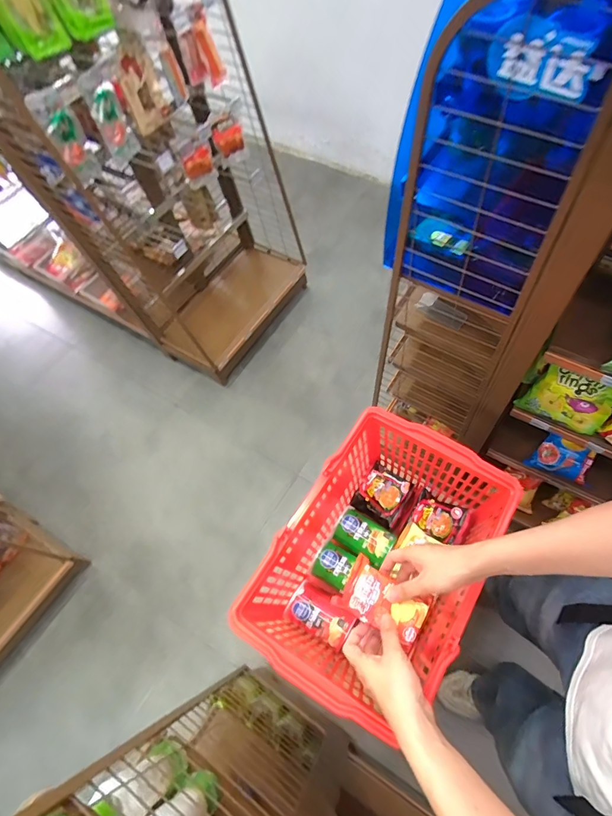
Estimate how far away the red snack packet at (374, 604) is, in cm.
57.4
